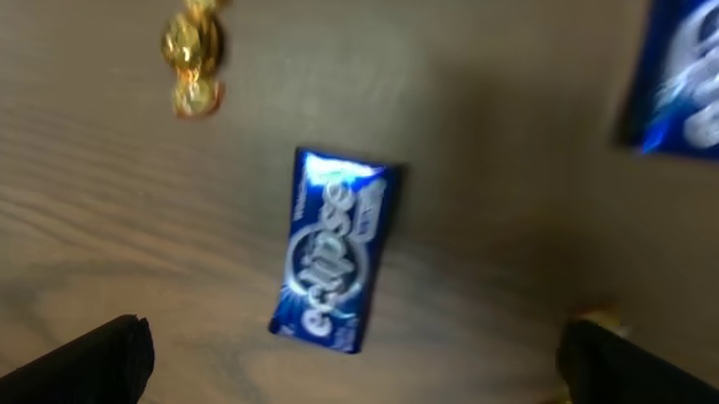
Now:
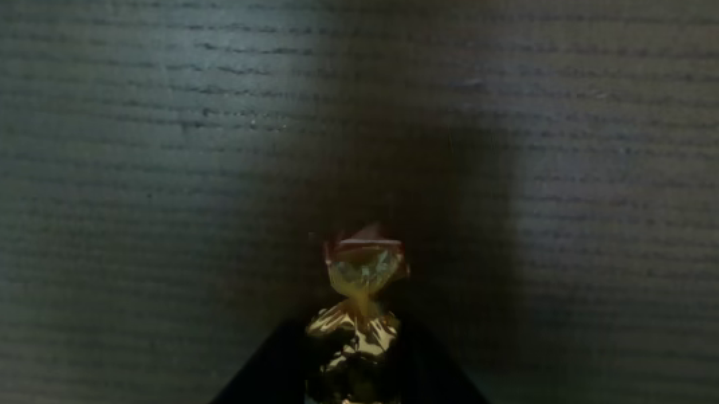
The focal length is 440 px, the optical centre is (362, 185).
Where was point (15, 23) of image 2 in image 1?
out of view
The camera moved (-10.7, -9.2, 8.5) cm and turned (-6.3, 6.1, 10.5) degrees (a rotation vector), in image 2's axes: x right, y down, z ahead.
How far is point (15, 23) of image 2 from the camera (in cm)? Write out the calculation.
Match in image 1: out of view, so can't triangulate
Depth ~ 8.6 cm
